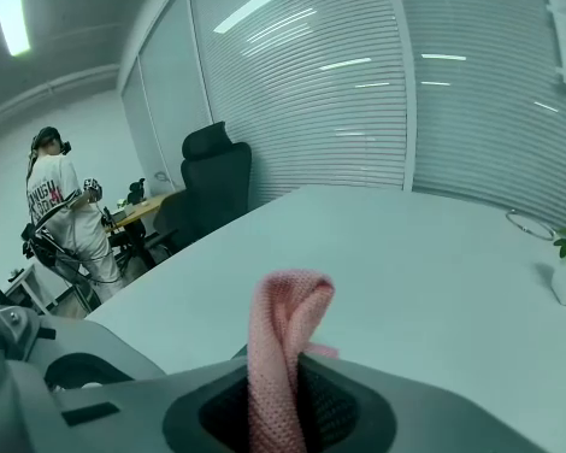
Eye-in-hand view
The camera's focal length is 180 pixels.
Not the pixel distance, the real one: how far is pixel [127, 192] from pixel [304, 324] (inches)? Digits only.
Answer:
128.1
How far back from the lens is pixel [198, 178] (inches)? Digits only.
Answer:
41.3
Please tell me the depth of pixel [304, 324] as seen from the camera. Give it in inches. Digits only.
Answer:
3.5
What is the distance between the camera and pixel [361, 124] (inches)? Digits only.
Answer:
24.4
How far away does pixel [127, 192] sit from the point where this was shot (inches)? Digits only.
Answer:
89.8
